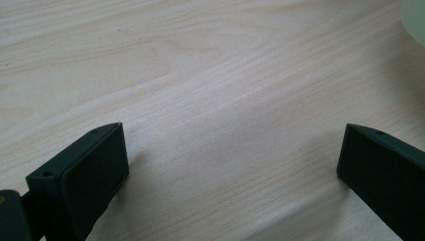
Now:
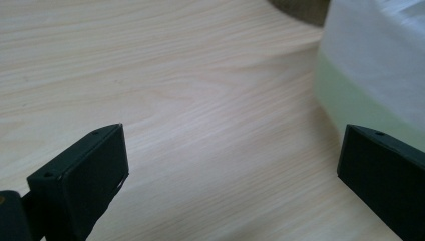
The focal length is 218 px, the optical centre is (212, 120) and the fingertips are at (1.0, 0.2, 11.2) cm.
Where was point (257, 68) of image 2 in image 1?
[305, 6]
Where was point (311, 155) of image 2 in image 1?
[392, 120]
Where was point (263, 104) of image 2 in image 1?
[317, 53]
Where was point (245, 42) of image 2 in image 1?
out of view
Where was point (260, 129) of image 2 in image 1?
[315, 86]
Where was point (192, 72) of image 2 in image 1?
[218, 15]
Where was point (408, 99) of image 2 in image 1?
out of view
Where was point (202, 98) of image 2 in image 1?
[234, 48]
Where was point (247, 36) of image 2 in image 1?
out of view
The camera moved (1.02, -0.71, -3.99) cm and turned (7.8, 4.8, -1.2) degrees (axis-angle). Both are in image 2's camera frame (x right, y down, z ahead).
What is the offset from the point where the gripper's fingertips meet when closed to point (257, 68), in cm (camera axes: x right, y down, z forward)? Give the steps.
Match in image 1: (305, 6)
Lens distortion: small
With the camera's turn undone = (305, 6) rotated by (-7.8, -4.8, 1.2) degrees = (281, 46)
Shift in x = 281 - 257 = 24 px
Pixels from centre = 281 - 212 = 69 px
Depth = (focal length × move right - pixels from centre × move ahead) / shift = (218 × 1.02 - 69 × (-3.99)) / 24 = (222.36 - (-275.31)) / 24 = 497.67 / 24 = 20.7 cm
Right of the camera = (x - centre x) × depth / focal length = (257 - 212) × 20.7 / 218 = 4.3 cm
Down from the camera = (y - centre y) × depth / focal length = (68 - 120) × 20.7 / 218 = -4.9 cm
Offset = (right, down, depth) - fingertips = (4.3, -4.9, 20.7) - (1.0, 0.2, 11.2) = (3.3, -5.1, 9.5) cm
Would closing now pinch that exact spot? no
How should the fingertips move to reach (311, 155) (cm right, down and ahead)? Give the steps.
Match in image 1: (392, 120)
Lens distortion: small
With the camera's turn undone = (392, 120) rotated by (-7.8, -4.8, 1.2) degrees = (364, 152)
Shift in x = 364 - 311 = 53 px
Pixels from centre = 364 - 212 = 152 px
Depth = (focal length × move right - pixels from centre × move ahead) / shift = (218 × 1.02 - 152 × (-3.99)) / 53 = (222.36 - (-606.48)) / 53 = 828.84 / 53 = 15.6 cm
Right of the camera = (x - centre x) × depth / focal length = (311 - 212) × 15.6 / 218 = 7.1 cm
Down from the camera = (y - centre y) × depth / focal length = (155 - 120) × 15.6 / 218 = 2.5 cm
Offset = (right, down, depth) - fingertips = (7.1, 2.5, 15.6) - (1.0, 0.2, 11.2) = (6.1, 2.3, 4.4) cm
Would closing now pinch that exact spot? no
